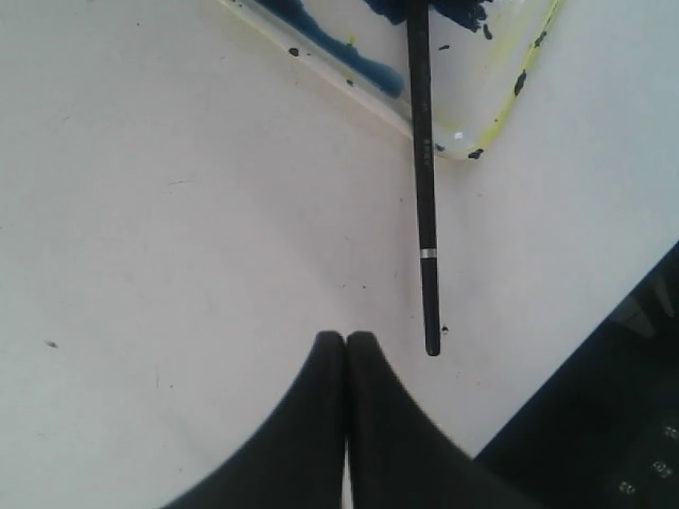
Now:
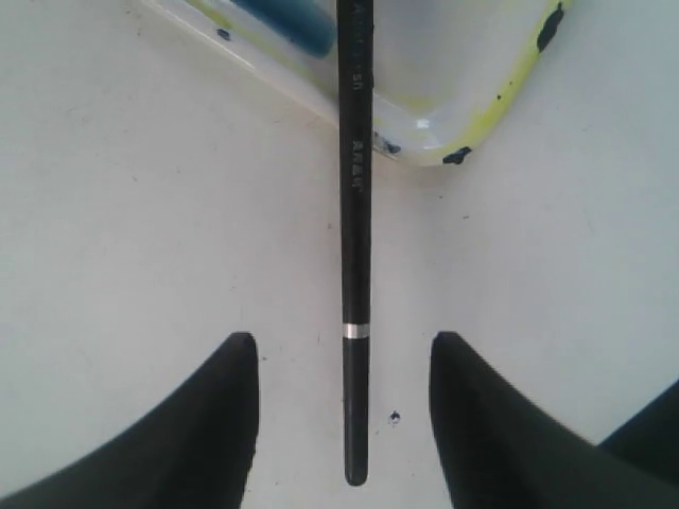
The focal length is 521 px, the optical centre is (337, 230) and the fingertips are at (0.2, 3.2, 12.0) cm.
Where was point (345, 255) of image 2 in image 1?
[420, 206]
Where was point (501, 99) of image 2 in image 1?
[497, 121]
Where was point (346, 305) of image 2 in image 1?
[421, 238]
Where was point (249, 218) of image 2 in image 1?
[355, 194]
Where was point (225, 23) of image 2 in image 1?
[350, 77]
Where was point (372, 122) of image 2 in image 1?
[432, 130]
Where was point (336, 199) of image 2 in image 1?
[410, 177]
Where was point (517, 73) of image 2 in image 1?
[505, 106]
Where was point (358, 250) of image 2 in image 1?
[428, 202]
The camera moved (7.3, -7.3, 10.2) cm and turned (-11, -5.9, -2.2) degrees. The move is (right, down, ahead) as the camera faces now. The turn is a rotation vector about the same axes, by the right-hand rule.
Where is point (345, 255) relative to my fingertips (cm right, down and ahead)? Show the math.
Same point in image 1: (420, 206)
Lens distortion: small
With the camera's turn undone = (420, 206) rotated by (11, 5.9, 2.2) degrees = (482, 106)
Shift in y = 106 − 255 = -149 px
Pixels from centre = 106 − 230 = -124 px
Depth = (focal length × move down − pixels from centre × move ahead) / shift = (521 × (-7.3) − (-124) × 10.2) / (-149) = (-3803.3 − (-1264.8)) / (-149) = -2538.5 / (-149) = 17.0 cm
Right of the camera = (x − centre x) × depth / focal length = (345 − 337) × 17.0 / 521 = 0.3 cm
Down from the camera = (y − centre y) × depth / focal length = (255 − 230) × 17.0 / 521 = 0.8 cm
From the fingertips = (right, down, depth) − fingertips = (0.3, 0.8, 17.0) − (0.2, 3.2, 12.0) = (0.1, -2.4, 5.0) cm
Would closing now pinch that exact spot? no
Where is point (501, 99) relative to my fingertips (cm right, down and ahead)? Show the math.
Same point in image 1: (497, 121)
Lens distortion: small
With the camera's turn undone = (497, 121) rotated by (11, 5.9, 2.2) degrees = (577, 12)
Shift in y = 12 − 99 = -87 px
Pixels from centre = 12 − 230 = -218 px
Depth = (focal length × move down − pixels from centre × move ahead) / shift = (521 × (-7.3) − (-218) × 10.2) / (-87) = (-3803.3 − (-2223.6)) / (-87) = -1579.7 / (-87) = 18.2 cm
Right of the camera = (x − centre x) × depth / focal length = (501 − 337) × 18.2 / 521 = 5.7 cm
Down from the camera = (y − centre y) × depth / focal length = (99 − 230) × 18.2 / 521 = -4.6 cm
From the fingertips = (right, down, depth) − fingertips = (5.7, -4.6, 18.2) − (0.2, 3.2, 12.0) = (5.5, -7.8, 6.2) cm
Would closing now pinch that exact spot? no
